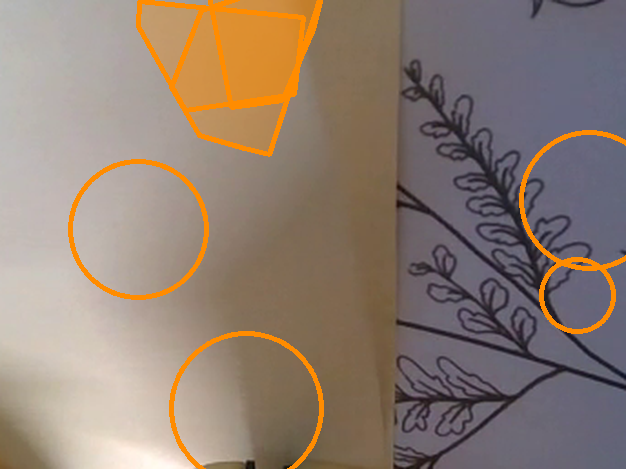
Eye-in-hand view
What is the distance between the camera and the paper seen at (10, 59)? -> 86 mm
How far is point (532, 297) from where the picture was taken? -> 70 mm
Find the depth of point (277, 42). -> 71 mm
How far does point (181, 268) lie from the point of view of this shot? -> 87 mm
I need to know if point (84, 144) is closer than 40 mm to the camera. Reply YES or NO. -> NO
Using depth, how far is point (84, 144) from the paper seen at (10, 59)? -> 14 mm
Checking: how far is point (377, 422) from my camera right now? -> 83 mm
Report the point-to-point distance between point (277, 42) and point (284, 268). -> 25 mm
